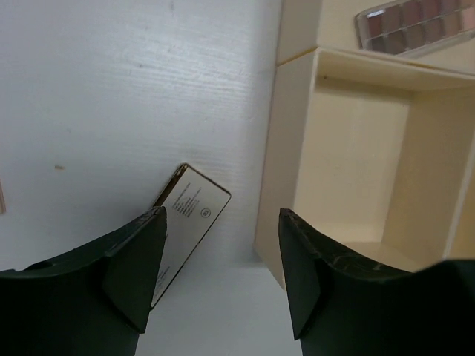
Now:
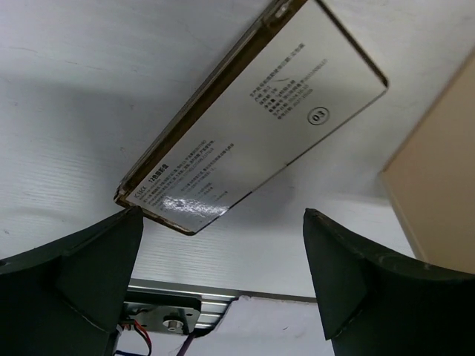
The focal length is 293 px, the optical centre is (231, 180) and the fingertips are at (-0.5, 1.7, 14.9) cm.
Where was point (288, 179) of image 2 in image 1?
[201, 252]
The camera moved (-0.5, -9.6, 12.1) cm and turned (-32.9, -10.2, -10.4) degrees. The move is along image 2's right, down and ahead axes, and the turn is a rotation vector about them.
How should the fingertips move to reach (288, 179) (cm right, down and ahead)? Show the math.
Same point in image 1: (201, 252)
Lens distortion: small
Without the rotation = (201, 252) rotated by (32.9, 10.2, 10.4) degrees = (258, 77)
Parallax in y = 77 - 179 = -102 px
Pixels from centre = 77 - 180 = -103 px
Depth = (focal length × move down - pixels from centre × move ahead) / parallax = (293 × (-9.6) - (-103) × 12.1) / (-102) = (-2812.8 - (-1246.3)) / (-102) = -1566.5 / (-102) = 15.4 cm
Right of the camera = (x - centre x) × depth / focal length = (288 - 231) × 15.4 / 293 = 3.0 cm
Down from the camera = (y - centre y) × depth / focal length = (179 - 180) × 15.4 / 293 = -0.1 cm
Offset = (right, down, depth) - fingertips = (3.0, -0.1, 15.4) - (-0.5, 1.7, 14.9) = (3.5, -1.8, 0.5) cm
Is that point where the fingertips would close? no
